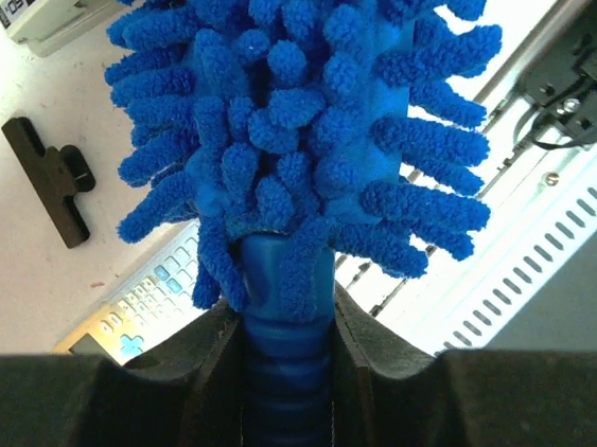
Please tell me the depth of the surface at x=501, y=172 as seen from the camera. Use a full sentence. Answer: The estimated depth of the surface at x=501, y=172 from the camera is 30.6 centimeters.
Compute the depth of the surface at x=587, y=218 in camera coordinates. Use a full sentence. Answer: From where the picture was taken, the surface at x=587, y=218 is about 30.9 centimeters away.
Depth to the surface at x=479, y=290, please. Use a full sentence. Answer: The picture puts the surface at x=479, y=290 at a depth of 31.8 centimeters.
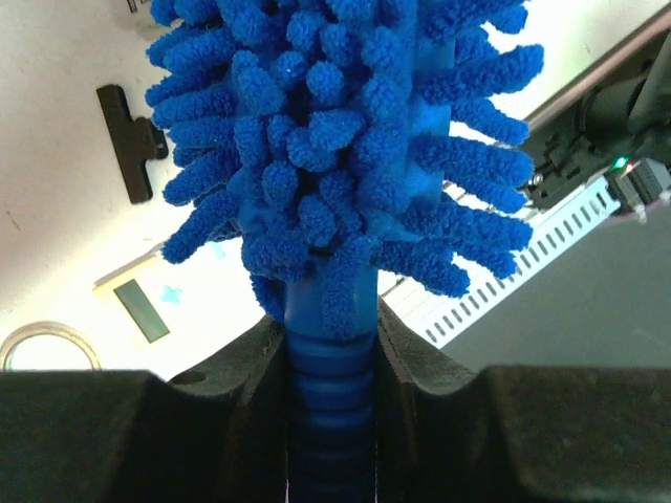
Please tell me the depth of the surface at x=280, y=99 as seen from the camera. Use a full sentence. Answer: The estimated depth of the surface at x=280, y=99 from the camera is 8.7 centimeters.
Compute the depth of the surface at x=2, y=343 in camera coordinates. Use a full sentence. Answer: From where the picture was taken, the surface at x=2, y=343 is about 37.7 centimeters away.
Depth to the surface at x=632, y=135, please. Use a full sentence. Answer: The picture puts the surface at x=632, y=135 at a depth of 32.7 centimeters.
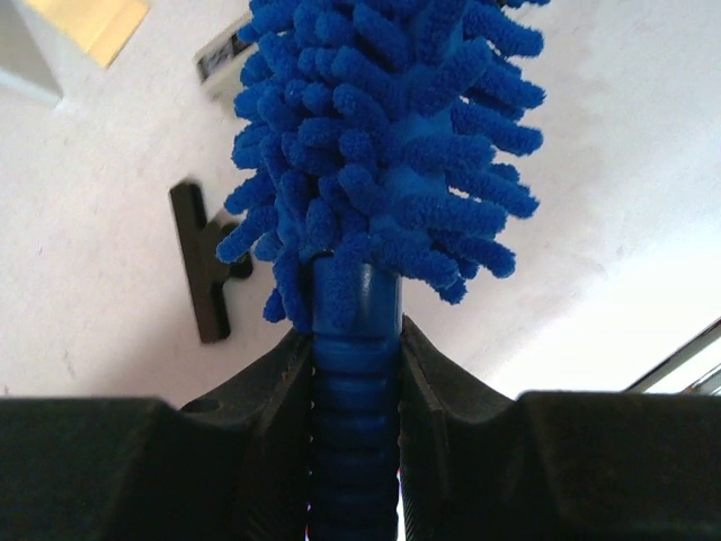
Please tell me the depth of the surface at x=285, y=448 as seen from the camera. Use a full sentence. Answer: The estimated depth of the surface at x=285, y=448 from the camera is 7.5 centimeters.
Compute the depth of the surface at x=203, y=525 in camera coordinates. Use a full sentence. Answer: From where the picture was taken, the surface at x=203, y=525 is about 4.6 centimeters away.
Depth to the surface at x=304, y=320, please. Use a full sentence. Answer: The picture puts the surface at x=304, y=320 at a depth of 11.6 centimeters.
